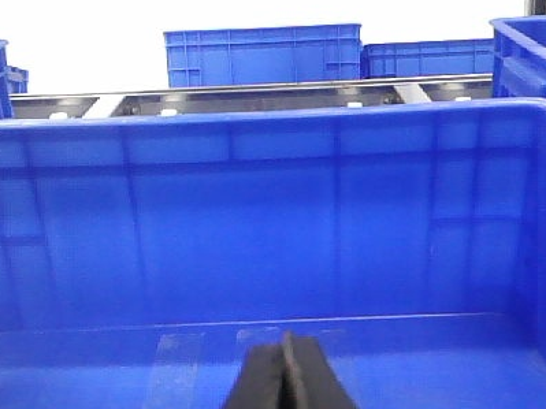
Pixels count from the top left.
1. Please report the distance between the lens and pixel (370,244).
470 millimetres.
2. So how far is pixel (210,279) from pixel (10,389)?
149 millimetres.
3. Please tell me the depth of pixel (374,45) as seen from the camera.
1818 millimetres.
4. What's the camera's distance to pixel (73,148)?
441 millimetres.
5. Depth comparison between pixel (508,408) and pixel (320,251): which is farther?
Pixel (320,251).
